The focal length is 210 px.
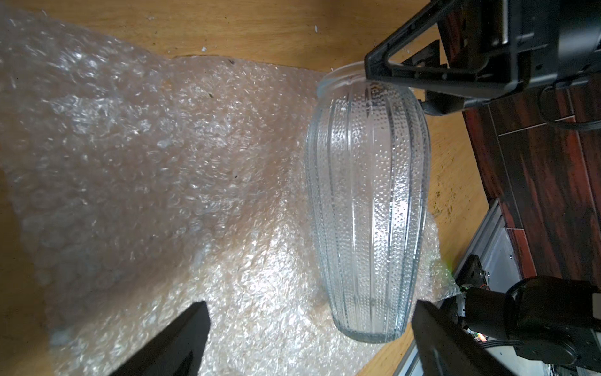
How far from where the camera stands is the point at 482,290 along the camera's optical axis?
1.121ft

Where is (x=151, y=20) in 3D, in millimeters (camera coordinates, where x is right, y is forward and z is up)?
(-108, 159, 115)

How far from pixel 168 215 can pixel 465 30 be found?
0.712 feet

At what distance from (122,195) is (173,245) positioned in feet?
0.142

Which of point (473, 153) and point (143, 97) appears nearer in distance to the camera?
point (143, 97)

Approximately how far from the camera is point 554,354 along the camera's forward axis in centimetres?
24.6

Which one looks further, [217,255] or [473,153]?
[473,153]

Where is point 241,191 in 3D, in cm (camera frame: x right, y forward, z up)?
(-4.9, 18.1, -0.2)

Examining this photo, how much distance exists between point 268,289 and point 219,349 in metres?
0.052

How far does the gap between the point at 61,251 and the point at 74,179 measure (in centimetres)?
3.8

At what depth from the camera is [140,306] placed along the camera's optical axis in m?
0.137

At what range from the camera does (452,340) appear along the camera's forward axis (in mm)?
69

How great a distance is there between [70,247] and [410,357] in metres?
0.368

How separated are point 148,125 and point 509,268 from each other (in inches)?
30.61

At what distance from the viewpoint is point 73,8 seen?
13.5cm

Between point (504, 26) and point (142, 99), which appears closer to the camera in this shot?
point (504, 26)

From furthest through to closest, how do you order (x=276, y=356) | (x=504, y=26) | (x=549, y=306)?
(x=549, y=306)
(x=276, y=356)
(x=504, y=26)

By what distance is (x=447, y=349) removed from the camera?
0.071 m

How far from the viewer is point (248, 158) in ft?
0.616

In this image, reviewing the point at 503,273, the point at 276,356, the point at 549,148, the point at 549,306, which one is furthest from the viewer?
the point at 503,273

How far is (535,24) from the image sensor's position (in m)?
0.108

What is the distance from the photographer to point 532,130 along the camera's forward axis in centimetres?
45.7

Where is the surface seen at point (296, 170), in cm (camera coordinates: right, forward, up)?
(-0.3, 21.5, 1.6)
